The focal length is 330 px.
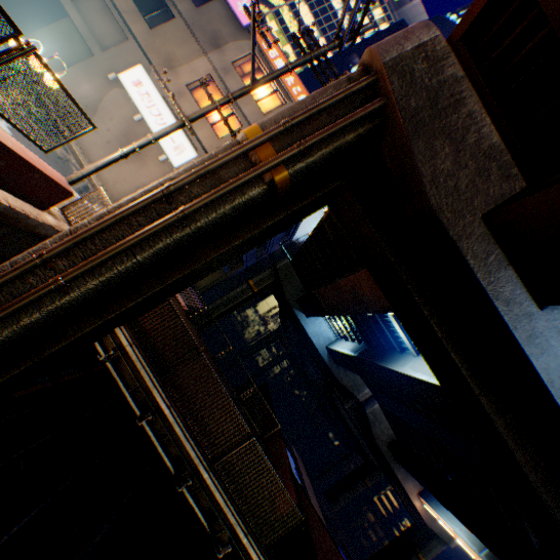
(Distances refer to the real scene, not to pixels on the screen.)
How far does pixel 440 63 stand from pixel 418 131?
1.59m

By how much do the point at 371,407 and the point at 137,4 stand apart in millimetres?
35754

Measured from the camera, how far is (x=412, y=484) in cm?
3113

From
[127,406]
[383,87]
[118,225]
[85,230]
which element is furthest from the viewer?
[127,406]

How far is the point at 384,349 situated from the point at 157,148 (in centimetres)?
1799

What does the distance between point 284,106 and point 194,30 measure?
6817 millimetres

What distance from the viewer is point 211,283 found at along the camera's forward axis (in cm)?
3493

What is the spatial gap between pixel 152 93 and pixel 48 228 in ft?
48.1

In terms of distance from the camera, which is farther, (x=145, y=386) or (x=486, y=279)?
(x=145, y=386)

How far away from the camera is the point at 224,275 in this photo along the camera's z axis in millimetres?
34955

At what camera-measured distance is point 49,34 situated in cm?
2338

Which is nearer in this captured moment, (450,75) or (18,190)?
(18,190)

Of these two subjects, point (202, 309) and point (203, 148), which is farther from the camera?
point (203, 148)

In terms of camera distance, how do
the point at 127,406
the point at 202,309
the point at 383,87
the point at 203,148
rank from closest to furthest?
1. the point at 383,87
2. the point at 202,309
3. the point at 203,148
4. the point at 127,406

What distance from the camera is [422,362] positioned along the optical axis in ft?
51.2

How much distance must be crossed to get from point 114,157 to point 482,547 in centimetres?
3258

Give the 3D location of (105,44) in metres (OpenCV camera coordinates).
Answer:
(-10.01, -13.43, 19.26)

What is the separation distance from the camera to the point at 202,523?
40.1 ft

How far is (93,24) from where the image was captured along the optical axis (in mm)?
19346

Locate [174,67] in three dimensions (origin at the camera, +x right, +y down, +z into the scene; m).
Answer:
(-6.02, -12.13, 19.19)

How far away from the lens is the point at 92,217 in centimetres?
648

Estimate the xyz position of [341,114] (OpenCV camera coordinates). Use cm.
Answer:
(129, -350, 707)

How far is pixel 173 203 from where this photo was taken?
21.7ft
